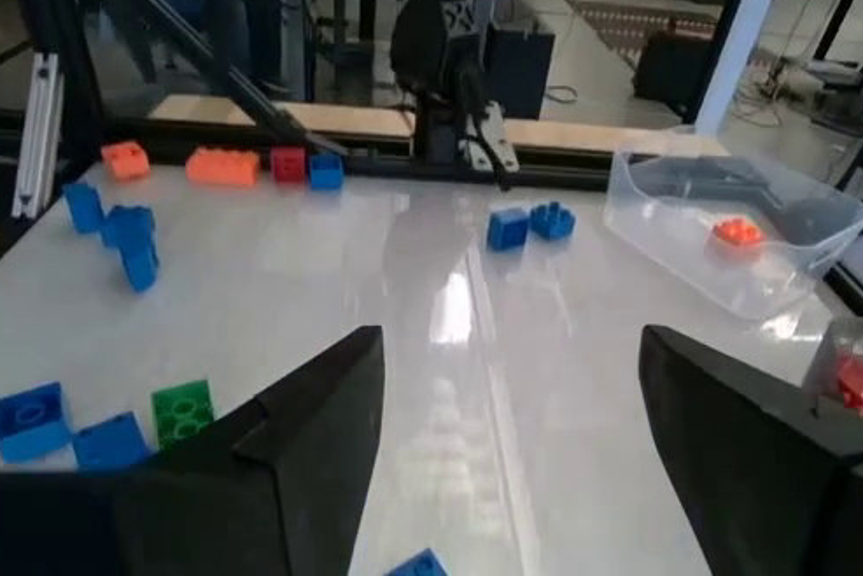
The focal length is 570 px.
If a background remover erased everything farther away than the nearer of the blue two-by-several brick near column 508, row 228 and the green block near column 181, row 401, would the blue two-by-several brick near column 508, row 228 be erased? Yes
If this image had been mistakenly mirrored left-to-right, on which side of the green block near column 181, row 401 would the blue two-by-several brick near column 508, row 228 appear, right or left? Left
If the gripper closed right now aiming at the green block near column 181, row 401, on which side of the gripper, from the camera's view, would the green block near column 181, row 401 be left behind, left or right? Left
